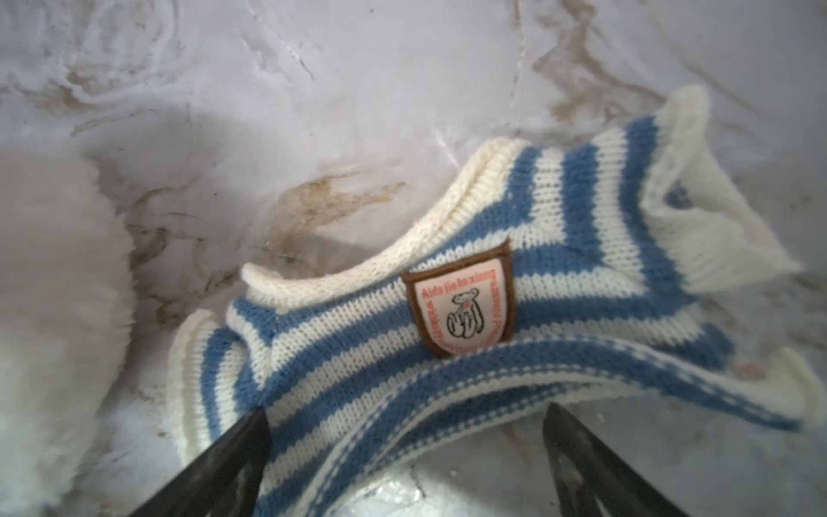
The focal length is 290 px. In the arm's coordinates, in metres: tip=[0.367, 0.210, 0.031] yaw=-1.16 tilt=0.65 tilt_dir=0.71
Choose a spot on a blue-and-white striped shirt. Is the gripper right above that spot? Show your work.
Blue-and-white striped shirt: at (492, 313)
Going straight down, the gripper lands at: (404, 421)
Error right in the image ≈ 0.029 m
Error up in the image ≈ 0.032 m
Image right, in the arm's axes = (cos(yaw), sin(yaw)) = (cos(-1.16), sin(-1.16)) = (0.399, -0.917)
Image up, in the arm's axes = (-sin(yaw), cos(yaw)) = (0.917, 0.399)
Move = error right × image right + error up × image up = 0.029 × (0.399, -0.917) + 0.032 × (0.917, 0.399) = (0.041, -0.014) m
New position = tip + move = (0.367, 0.210) + (0.041, -0.014) = (0.408, 0.196) m
Length of the move = √(0.041² + (-0.014)²) = 0.043 m
Lined up (within 0.02 m)? 0.043 ≥ 0.02, so no
